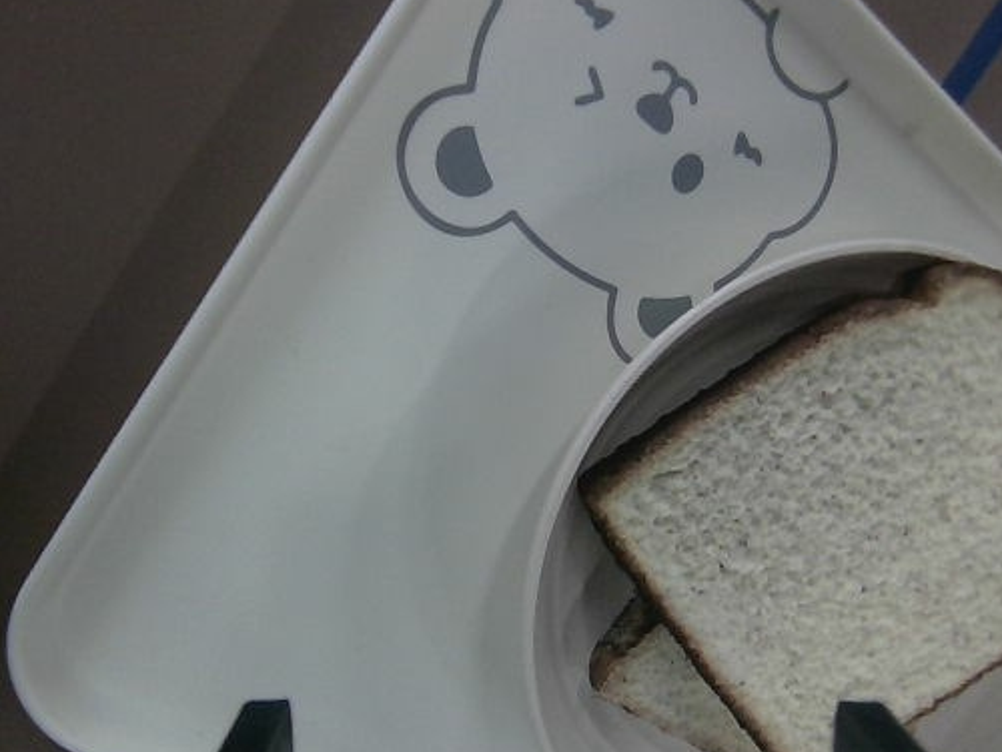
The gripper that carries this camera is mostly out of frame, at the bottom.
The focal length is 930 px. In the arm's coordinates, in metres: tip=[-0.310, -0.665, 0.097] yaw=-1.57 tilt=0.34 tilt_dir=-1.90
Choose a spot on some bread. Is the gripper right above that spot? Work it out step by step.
Bread: at (876, 512)
Spot straight below the gripper: (414, 533)
Error right in the picture ≈ 0.116 m
Error up in the picture ≈ 0.007 m
Picture right, in the arm's axes = (cos(yaw), sin(yaw)) = (cos(-1.57), sin(-1.57)) = (0.001, -1.000)
Picture up, in the arm's axes = (-sin(yaw), cos(yaw)) = (1.000, 0.001)
Move = error right × picture right + error up × picture up = 0.116 × (0.001, -1.000) + 0.007 × (1.000, 0.001) = (0.007, -0.116) m
Target = tip + move = (-0.310, -0.665) + (0.007, -0.116) = (-0.303, -0.781) m
Length of the move = √(0.007² + (-0.116)²) = 0.116 m
Lined up (within 0.02 m)? 0.116 ≥ 0.02, so no
